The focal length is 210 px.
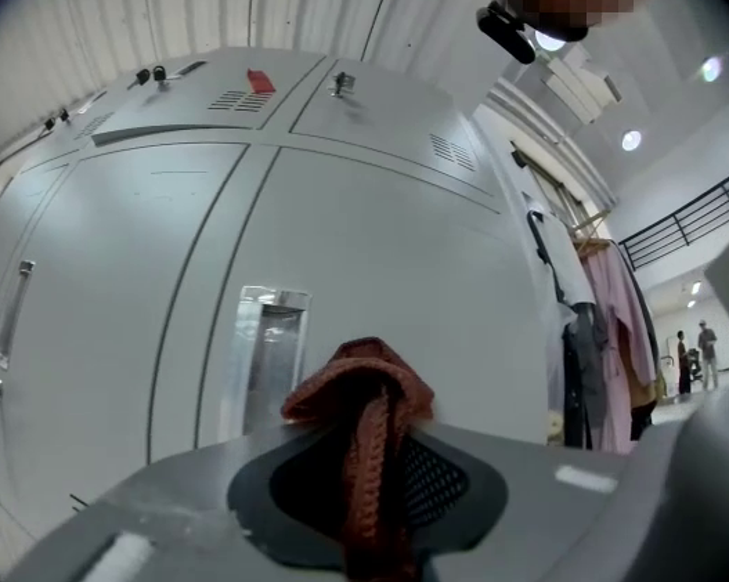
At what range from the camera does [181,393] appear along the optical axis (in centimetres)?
8.6

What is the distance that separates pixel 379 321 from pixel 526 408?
0.16 m

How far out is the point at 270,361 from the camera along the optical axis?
109 millimetres

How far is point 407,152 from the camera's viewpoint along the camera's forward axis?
230mm

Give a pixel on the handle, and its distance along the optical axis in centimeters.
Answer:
(266,354), 11.0 centimeters

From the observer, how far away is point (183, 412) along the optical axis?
83 mm

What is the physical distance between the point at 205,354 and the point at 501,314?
9.19 inches

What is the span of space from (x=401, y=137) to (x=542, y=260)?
70.6 centimetres

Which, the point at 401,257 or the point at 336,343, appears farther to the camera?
the point at 401,257

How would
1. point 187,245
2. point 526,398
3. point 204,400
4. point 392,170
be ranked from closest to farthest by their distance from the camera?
1. point 204,400
2. point 187,245
3. point 526,398
4. point 392,170

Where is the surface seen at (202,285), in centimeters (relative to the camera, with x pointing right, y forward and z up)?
(-10.2, 11.3, 0.5)

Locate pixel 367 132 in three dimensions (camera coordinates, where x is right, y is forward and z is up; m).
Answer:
(0.005, 0.226, 0.195)

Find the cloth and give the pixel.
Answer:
(360,414)

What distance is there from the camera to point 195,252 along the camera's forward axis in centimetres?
11.9

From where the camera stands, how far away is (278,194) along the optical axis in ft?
0.51

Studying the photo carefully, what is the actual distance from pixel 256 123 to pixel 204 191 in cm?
11.4

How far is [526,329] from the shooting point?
181mm

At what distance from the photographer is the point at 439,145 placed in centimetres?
26.4

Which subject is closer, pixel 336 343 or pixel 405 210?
pixel 336 343
